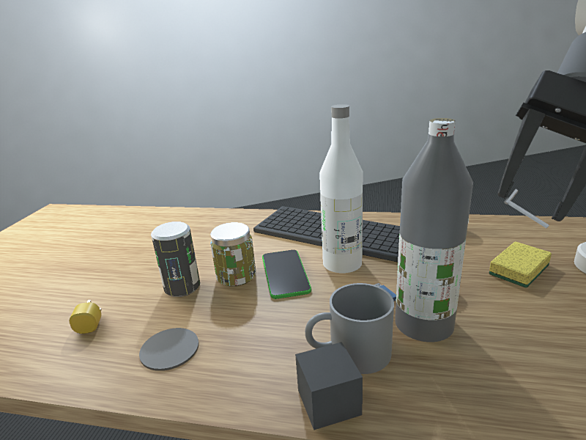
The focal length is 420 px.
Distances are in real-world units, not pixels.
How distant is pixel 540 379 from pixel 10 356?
75.3 centimetres

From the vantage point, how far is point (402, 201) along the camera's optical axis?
560 mm

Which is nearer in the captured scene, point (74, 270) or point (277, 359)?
point (277, 359)

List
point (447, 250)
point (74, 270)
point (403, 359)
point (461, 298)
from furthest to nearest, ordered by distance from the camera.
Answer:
1. point (74, 270)
2. point (461, 298)
3. point (403, 359)
4. point (447, 250)

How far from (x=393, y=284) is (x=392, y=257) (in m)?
0.077

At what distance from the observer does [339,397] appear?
482mm

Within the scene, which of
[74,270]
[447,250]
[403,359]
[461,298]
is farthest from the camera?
[74,270]

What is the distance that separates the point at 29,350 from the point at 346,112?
24.48 inches

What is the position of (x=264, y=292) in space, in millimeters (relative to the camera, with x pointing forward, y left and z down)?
(748, 52, 129)

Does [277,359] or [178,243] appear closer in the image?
[277,359]

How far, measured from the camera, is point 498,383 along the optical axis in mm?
536

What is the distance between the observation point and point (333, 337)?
571mm

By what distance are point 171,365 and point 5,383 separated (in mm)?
232

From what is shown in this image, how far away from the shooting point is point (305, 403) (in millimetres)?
514

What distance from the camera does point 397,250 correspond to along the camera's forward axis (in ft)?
2.683

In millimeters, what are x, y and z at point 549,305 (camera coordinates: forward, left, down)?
(667, -408, 136)

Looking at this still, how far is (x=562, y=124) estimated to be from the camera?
17.37 inches

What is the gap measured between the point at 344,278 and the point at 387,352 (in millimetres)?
221

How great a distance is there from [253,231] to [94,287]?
0.349 m

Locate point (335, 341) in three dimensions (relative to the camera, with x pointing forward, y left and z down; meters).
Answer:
(0.569, -0.057, 0.164)

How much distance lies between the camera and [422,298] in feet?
1.907

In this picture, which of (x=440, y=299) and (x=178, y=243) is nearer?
(x=440, y=299)

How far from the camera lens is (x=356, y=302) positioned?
613mm
